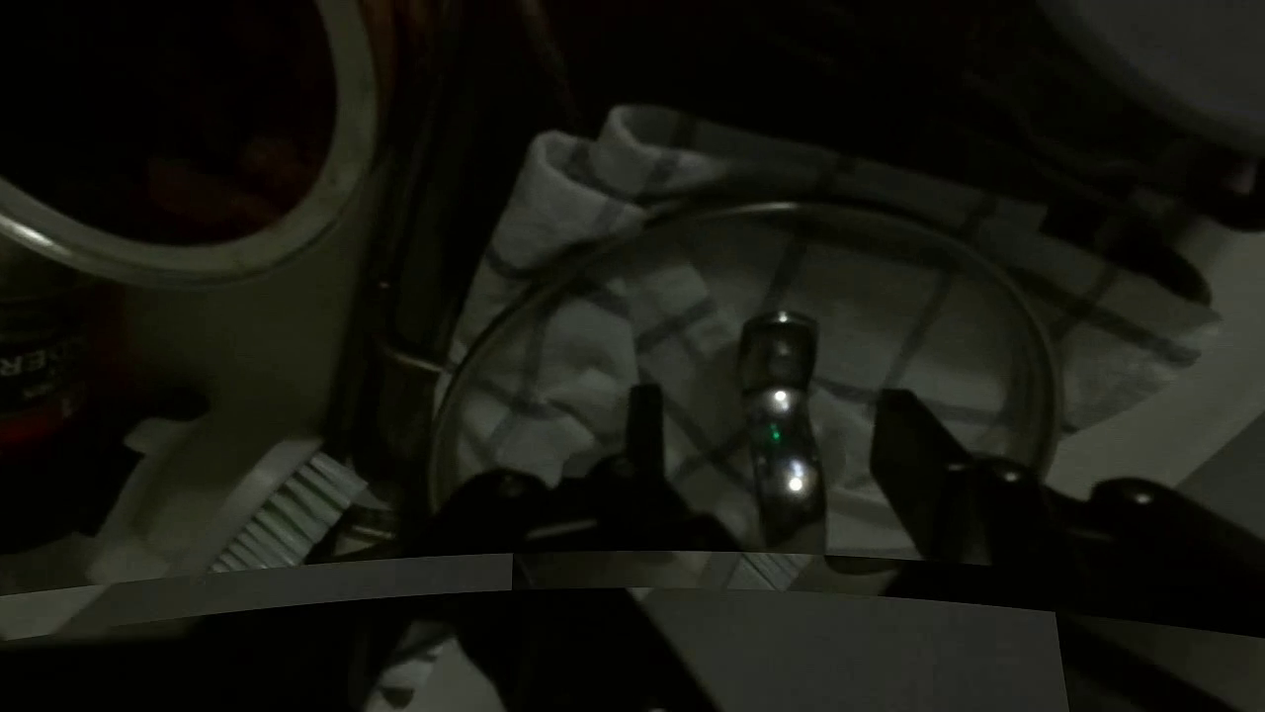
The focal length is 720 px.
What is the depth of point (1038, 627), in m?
0.080
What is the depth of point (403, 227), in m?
0.178
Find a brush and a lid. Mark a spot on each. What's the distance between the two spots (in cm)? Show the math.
Brush: at (292, 515), depth ≈ 21.3 cm
Lid: at (712, 376), depth ≈ 17.6 cm
Gap in the image plane ≈ 12.7 cm
Depth gap = 21.3 − 17.6 = 3.7 cm
Straight-line distance = √(gap in the image plane² + depth gap²) = √(12.7² + 3.7²) = 13.2 cm
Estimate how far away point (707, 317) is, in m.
0.167
